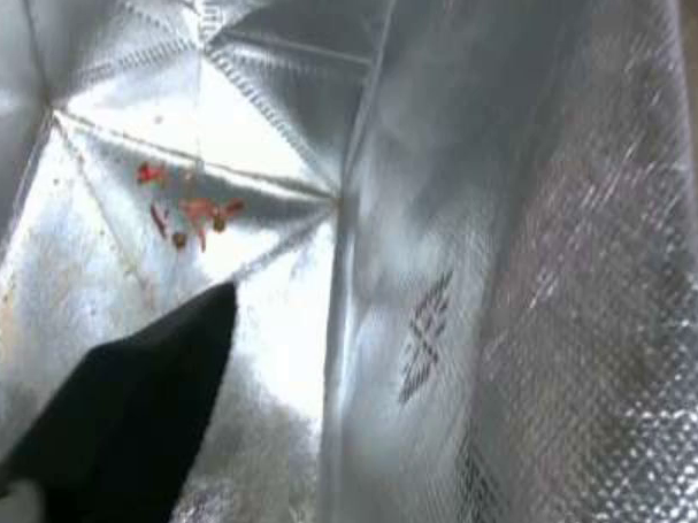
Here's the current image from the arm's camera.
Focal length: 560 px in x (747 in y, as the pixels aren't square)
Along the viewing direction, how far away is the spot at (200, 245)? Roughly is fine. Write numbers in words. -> three hundred thirty-eight millimetres
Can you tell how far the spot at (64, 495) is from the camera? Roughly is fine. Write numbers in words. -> seventy millimetres
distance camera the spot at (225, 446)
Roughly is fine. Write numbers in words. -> two hundred ninety-six millimetres
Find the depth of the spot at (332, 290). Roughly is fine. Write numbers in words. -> three hundred thirty-six millimetres
